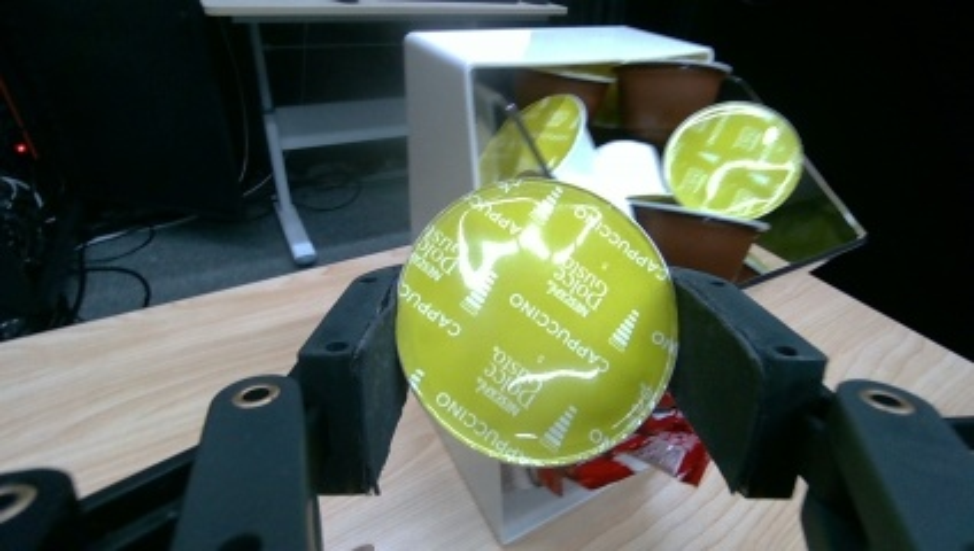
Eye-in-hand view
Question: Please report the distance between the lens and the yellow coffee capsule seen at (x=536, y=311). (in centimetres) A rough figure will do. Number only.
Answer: 9

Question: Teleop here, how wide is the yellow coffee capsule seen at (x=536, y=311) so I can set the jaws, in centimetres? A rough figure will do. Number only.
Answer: 5

